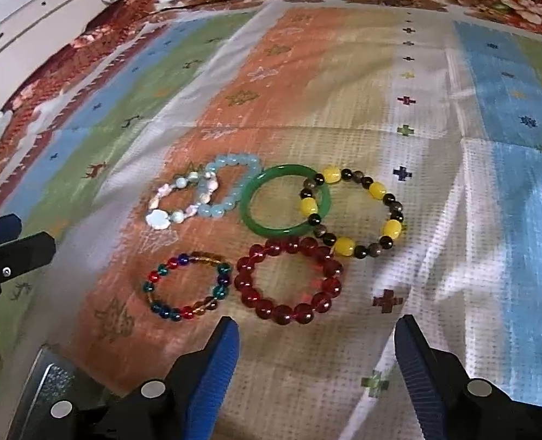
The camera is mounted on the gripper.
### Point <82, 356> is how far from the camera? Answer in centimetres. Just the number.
21.2

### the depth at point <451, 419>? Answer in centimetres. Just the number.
5.9

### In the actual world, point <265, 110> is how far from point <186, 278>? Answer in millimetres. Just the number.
205

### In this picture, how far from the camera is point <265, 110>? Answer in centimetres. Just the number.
35.4

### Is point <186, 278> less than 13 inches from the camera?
Yes.

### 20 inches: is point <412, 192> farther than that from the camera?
No.

